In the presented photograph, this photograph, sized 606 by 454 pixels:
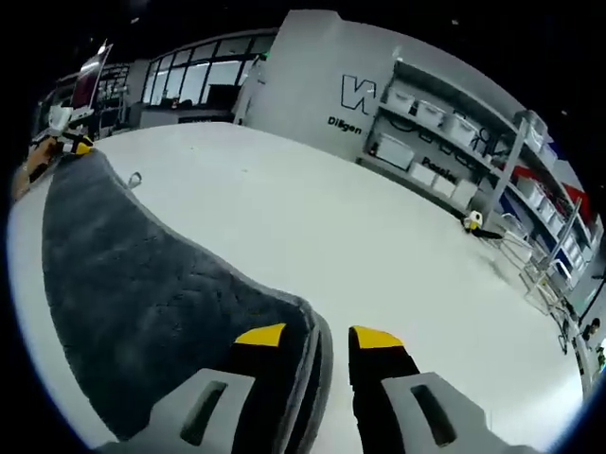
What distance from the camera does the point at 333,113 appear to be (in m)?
2.202

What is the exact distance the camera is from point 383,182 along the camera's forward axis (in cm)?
72.7

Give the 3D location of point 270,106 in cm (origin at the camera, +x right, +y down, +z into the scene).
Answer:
(-59.1, -176.4, 226.9)

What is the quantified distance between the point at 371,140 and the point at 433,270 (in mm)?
2330

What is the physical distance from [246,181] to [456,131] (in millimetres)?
2005

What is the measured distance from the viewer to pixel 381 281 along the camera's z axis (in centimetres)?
22.6

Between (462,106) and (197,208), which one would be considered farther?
(462,106)

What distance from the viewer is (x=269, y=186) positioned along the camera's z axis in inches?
13.70

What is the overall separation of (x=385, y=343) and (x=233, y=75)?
446.1 cm

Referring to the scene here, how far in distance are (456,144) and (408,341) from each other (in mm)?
1986

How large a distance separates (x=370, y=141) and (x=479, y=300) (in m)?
2.376

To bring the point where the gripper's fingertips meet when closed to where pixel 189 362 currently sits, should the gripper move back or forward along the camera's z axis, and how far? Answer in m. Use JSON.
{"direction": "back", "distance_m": 0.046}

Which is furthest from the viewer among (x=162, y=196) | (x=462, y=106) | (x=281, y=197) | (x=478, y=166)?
(x=478, y=166)

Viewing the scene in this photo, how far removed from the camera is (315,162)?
0.629 m

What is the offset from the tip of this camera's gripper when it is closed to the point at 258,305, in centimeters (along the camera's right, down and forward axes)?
(-5.3, -0.3, 1.4)

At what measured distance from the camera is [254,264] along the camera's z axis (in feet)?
0.615

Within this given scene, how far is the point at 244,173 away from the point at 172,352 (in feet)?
1.141

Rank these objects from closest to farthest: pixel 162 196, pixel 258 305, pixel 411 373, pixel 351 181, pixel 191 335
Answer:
pixel 411 373
pixel 191 335
pixel 258 305
pixel 162 196
pixel 351 181

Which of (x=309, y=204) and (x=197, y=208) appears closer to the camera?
(x=197, y=208)

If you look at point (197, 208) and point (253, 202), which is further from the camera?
point (253, 202)

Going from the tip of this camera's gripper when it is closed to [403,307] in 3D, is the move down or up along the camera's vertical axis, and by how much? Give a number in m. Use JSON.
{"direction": "down", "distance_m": 0.025}

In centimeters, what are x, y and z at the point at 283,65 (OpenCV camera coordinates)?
(-40.6, -228.7, 194.1)

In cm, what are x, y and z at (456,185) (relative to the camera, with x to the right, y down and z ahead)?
(155.2, -54.3, 172.3)

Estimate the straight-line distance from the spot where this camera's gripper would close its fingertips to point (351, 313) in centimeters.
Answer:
5.5

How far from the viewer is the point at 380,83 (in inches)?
72.74

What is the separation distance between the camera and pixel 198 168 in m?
0.329

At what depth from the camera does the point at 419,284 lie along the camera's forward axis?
0.245 meters
